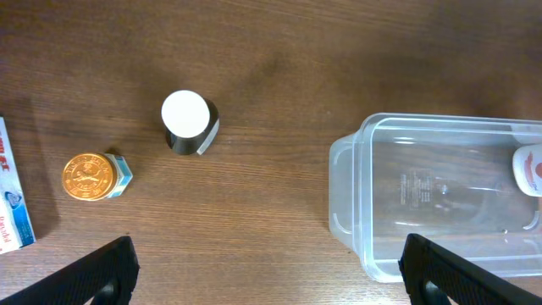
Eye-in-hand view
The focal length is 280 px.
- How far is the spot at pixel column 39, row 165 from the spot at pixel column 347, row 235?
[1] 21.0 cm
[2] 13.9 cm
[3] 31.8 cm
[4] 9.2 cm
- 3
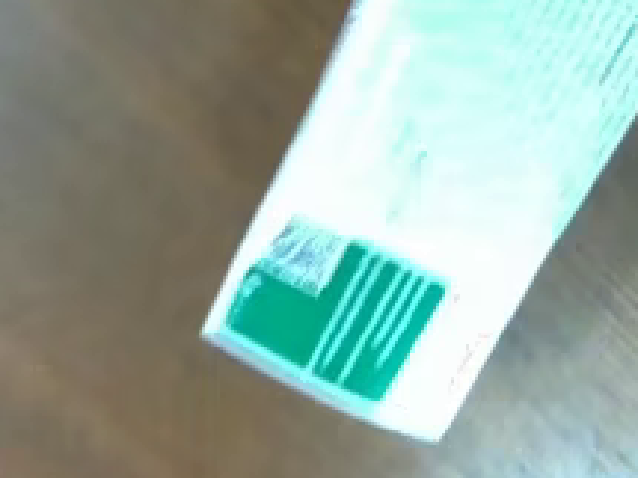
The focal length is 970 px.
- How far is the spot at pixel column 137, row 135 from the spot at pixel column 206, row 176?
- 1.6 cm
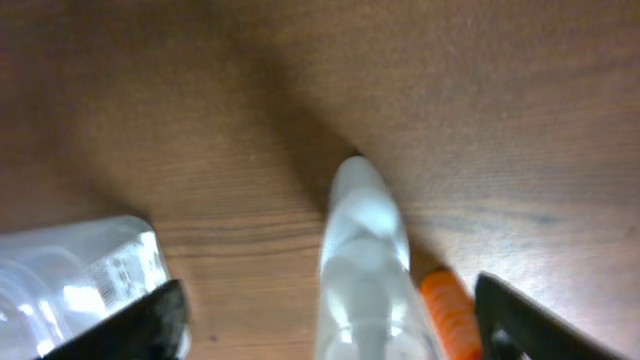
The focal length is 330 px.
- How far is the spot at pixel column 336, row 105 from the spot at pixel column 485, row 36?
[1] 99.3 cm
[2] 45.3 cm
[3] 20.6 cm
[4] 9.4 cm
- 4
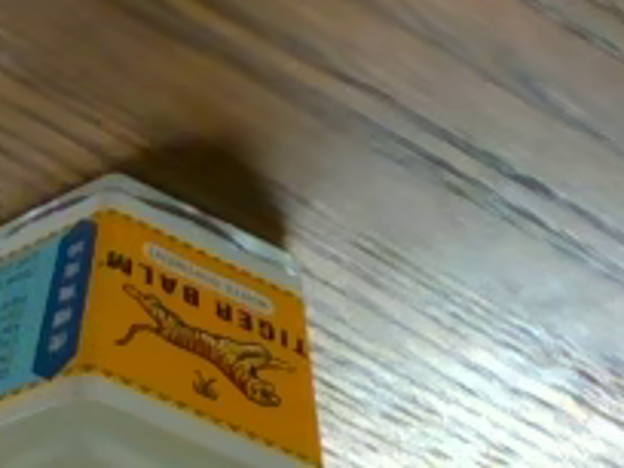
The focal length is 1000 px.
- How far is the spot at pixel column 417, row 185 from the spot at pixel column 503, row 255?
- 1.3 cm
